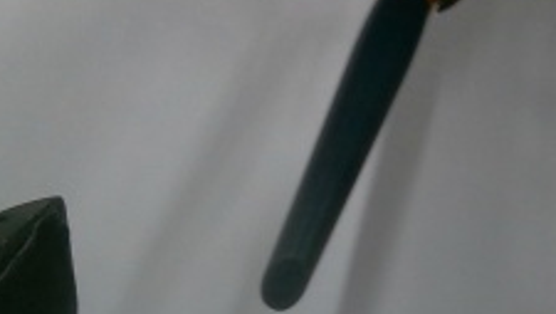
Which one's further back, the handle @ <352, 119> or the spot at pixel <537, 241>? Answer in JSON.
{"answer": "spot at pixel <537, 241>"}
the spot at pixel <406, 218> vs the spot at pixel <189, 53>, which is further away
Answer in JSON.
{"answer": "spot at pixel <189, 53>"}
please estimate depth for the spot at pixel <362, 139>
Answer in inches. No need to be exact. Answer in JSON.
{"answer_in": 5}
Depth-wise, which is further back, the spot at pixel <554, 310> or the spot at pixel <30, 95>? Answer in JSON.
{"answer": "spot at pixel <30, 95>"}
Are the camera and the spot at pixel <90, 144> separated by more than 4.5 inches? Answer in JSON.
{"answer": true}
